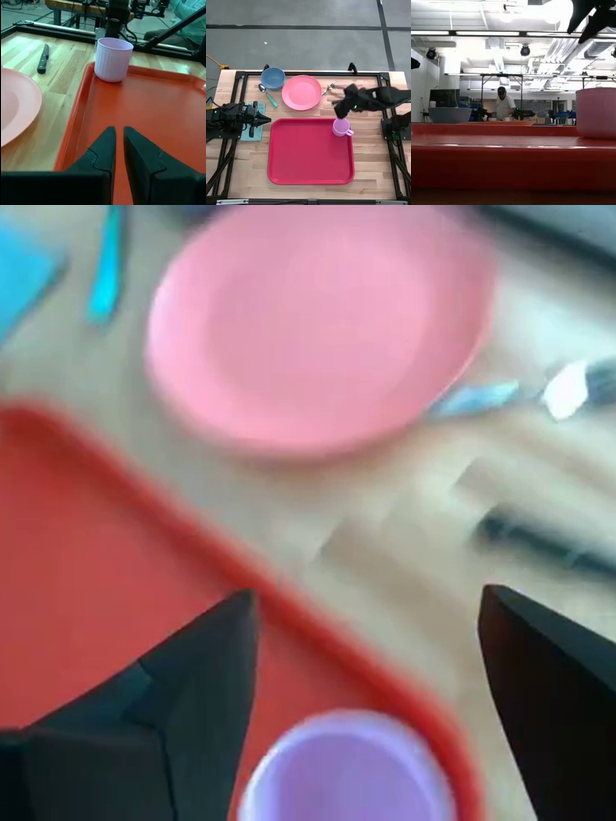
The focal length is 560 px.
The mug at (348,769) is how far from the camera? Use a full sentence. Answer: The range from the camera to the mug at (348,769) is 9.7 inches.
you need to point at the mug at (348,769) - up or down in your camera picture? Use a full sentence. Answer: Going by the hand-eye camera, the hand must shift toward the mug at (348,769) down.
